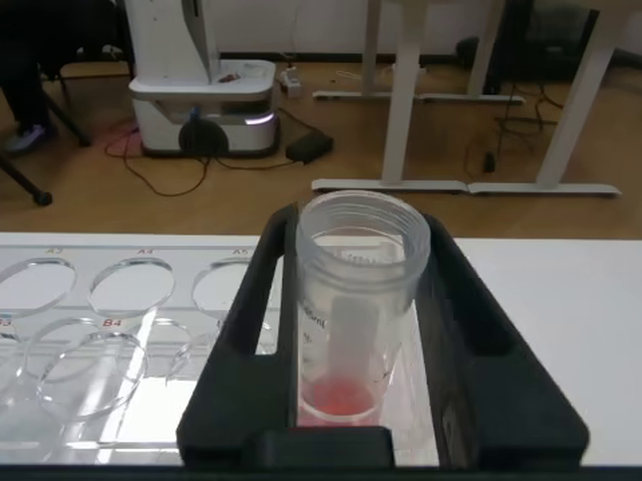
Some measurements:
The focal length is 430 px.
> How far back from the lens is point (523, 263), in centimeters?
26.5
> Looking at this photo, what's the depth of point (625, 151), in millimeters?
1972
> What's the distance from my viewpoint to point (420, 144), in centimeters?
198.2
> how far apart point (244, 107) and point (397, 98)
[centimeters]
66.2
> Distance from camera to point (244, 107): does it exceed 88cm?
yes
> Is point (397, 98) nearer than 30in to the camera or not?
no
